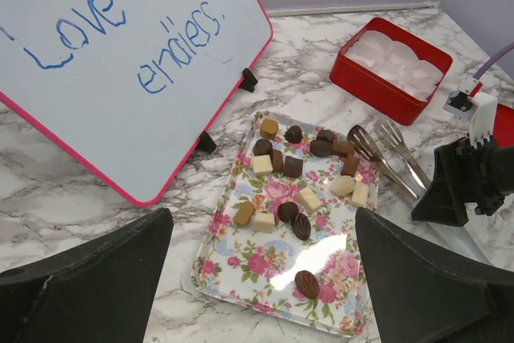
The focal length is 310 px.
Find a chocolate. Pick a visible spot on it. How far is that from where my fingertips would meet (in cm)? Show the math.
Where the fingertips would meet: at (262, 214), depth ≈ 14.9 cm
Chocolate: at (307, 284), depth ≈ 36.8 cm
Forward = object depth - fingertip depth = 36.8 - 14.9 = 21.9 cm
Right of the fingertips ≈ 4.2 cm
Down from the fingertips ≈ 11.1 cm
Distance = sqrt(forward^2 + right^2 + down^2) = sqrt(21.9^2 + 4.2^2 + 11.1^2) = 24.9 cm
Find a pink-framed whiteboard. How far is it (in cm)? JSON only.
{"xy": [113, 71], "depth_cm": 34.6}
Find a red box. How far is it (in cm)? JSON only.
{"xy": [380, 94], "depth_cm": 54.9}
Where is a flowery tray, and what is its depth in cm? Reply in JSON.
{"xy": [248, 264], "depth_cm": 38.3}
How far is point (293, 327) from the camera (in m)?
0.357
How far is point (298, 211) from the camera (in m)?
0.406
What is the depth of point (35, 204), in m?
0.376
